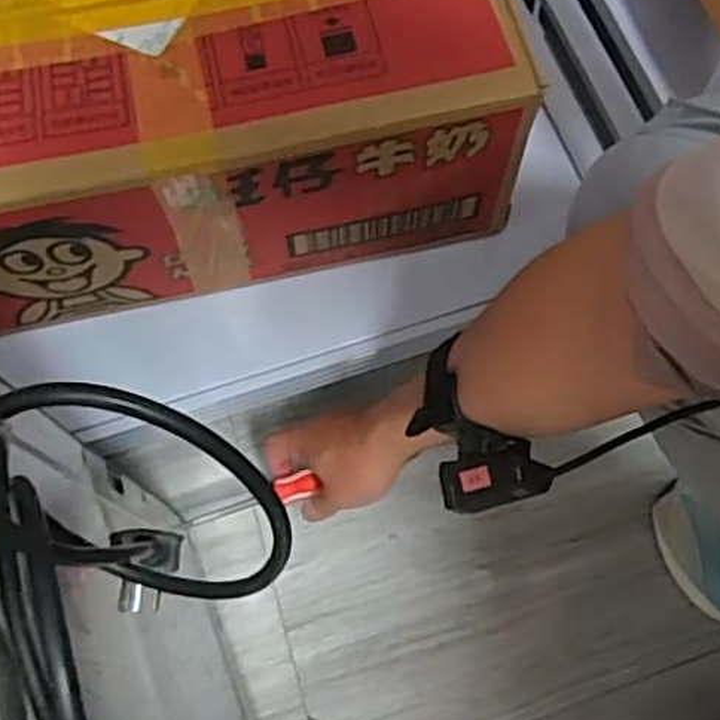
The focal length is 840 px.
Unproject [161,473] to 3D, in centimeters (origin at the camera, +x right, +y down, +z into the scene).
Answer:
(-18.3, 10.3, 79.4)

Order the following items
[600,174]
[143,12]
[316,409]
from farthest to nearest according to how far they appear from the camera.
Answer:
1. [316,409]
2. [143,12]
3. [600,174]

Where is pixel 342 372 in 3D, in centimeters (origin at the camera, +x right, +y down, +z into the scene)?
(-1.3, 0.9, 69.2)

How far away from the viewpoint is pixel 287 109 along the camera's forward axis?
51.3 centimetres

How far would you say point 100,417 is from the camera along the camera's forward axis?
2.126 ft

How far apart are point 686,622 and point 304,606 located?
331 mm

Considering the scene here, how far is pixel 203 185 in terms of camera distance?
0.523 metres

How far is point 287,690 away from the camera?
0.726 metres

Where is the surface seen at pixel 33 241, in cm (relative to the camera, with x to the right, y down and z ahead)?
(-21.3, -7.9, 55.2)

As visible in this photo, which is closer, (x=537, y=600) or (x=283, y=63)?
(x=283, y=63)

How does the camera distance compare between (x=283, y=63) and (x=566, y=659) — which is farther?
(x=566, y=659)

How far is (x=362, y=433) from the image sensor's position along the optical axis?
62.0 centimetres

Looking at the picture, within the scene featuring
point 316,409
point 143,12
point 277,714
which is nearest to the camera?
point 143,12

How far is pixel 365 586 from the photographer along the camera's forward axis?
0.750 meters

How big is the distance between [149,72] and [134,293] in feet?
0.620

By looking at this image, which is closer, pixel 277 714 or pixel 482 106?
pixel 482 106

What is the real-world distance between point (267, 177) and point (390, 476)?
23.6 cm

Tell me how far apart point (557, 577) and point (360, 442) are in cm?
25.3

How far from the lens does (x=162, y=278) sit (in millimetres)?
646

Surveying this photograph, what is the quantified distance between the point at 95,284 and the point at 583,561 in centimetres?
47.3

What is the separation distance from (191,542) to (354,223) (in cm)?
33.2

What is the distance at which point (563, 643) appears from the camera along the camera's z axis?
2.389 ft

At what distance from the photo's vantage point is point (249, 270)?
65.9cm
